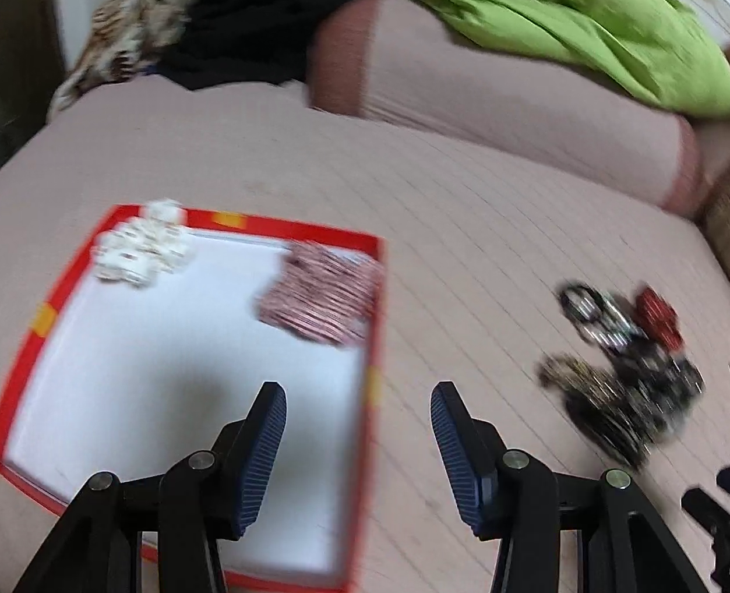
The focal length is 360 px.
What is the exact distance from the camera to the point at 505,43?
41.8 cm

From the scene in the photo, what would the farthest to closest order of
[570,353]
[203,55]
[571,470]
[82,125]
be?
[203,55], [82,125], [570,353], [571,470]

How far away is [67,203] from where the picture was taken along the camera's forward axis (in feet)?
1.038

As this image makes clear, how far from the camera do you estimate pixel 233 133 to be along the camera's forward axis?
43.2 cm

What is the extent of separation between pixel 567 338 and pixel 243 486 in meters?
0.315

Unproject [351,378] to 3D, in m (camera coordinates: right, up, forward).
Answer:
(-0.009, -0.056, 0.240)

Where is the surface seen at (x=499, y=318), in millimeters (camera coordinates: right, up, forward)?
(119, -19, 300)

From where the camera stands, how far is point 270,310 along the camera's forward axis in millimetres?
235

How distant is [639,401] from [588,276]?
186mm

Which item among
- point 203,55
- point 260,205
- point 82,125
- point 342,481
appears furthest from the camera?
point 203,55

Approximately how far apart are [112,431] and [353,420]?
16.5cm

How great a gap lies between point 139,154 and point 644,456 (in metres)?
0.651

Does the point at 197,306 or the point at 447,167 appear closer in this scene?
the point at 197,306

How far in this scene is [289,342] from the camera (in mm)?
249

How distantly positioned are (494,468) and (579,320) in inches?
11.76

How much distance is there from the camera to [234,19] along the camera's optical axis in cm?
46.8

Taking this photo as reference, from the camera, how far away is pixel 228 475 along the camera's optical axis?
71 millimetres

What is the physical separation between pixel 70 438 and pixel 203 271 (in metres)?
0.173

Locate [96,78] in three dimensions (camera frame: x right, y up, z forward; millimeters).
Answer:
(-571, 469, 493)

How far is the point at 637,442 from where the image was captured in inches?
8.03

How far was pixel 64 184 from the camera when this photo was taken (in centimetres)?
33.6

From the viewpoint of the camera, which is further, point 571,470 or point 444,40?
point 444,40

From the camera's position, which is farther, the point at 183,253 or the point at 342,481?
the point at 183,253
